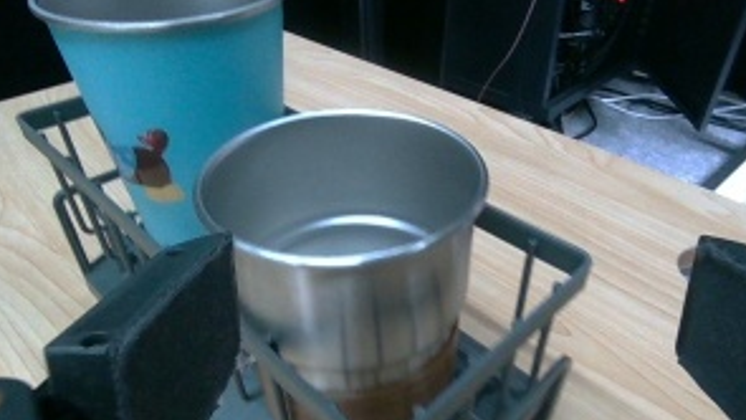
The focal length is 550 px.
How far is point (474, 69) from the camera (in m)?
1.625
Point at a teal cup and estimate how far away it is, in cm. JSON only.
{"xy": [165, 26], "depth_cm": 16.1}
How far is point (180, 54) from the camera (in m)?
0.169
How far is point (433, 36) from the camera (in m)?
1.624
